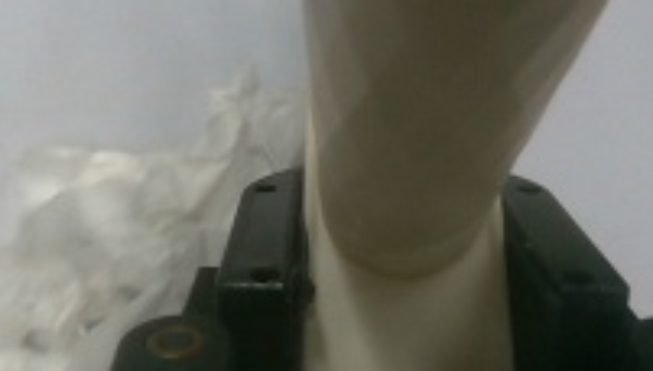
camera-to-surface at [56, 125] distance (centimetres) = 16
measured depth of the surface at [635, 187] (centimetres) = 22
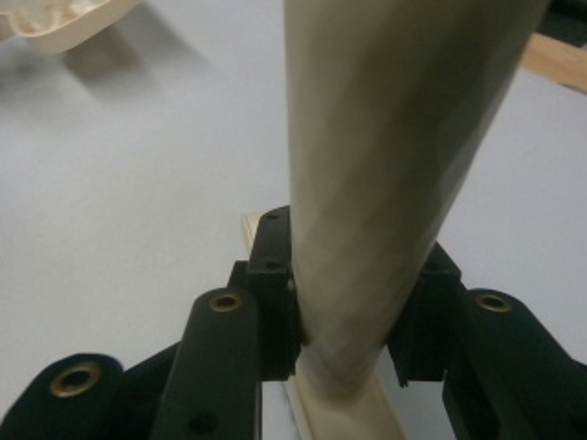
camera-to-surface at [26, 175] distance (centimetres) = 31
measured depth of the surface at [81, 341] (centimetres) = 22
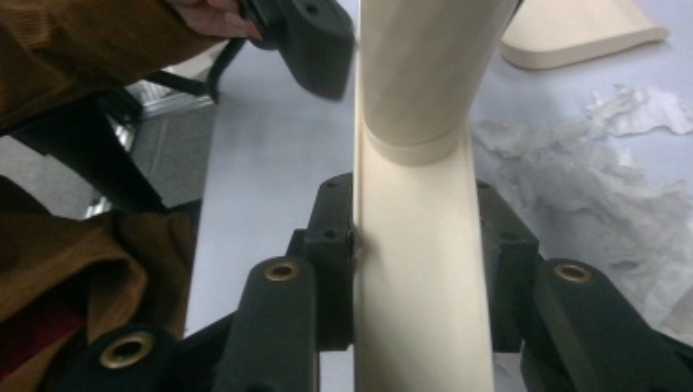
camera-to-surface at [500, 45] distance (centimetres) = 28
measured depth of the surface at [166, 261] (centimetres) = 36
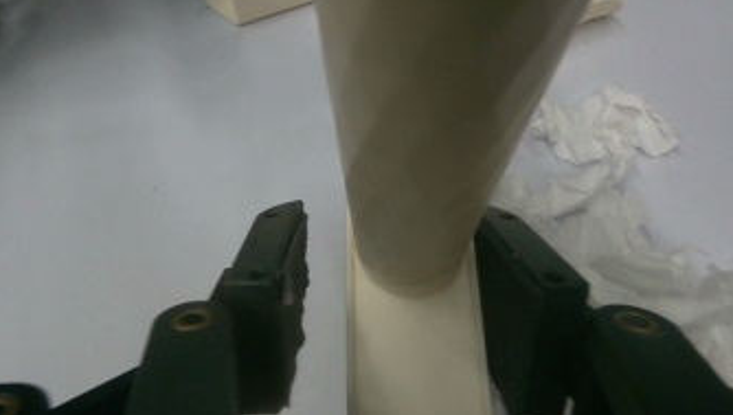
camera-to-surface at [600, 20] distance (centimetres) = 24
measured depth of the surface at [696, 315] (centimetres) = 17
